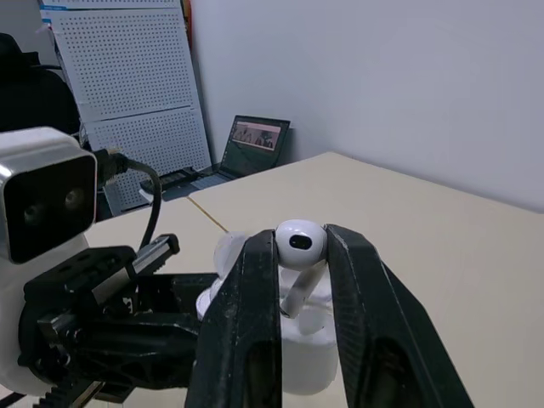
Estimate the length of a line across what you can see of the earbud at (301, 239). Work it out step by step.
Real span ≈ 1.5 cm
Endpoints: (301, 220), (301, 270)
Span in the image = 270 - 220 = 50 px
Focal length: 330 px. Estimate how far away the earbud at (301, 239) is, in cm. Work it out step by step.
Distance = focal length × real span / span in the image = 330 × 1.5 / 50 = 9.9 cm
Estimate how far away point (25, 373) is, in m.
0.13
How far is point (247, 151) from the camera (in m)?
1.05
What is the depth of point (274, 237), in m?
0.10
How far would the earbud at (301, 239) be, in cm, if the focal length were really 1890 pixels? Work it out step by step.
Distance = focal length × real span / span in the image = 1890 × 1.5 / 50 = 56.7 cm
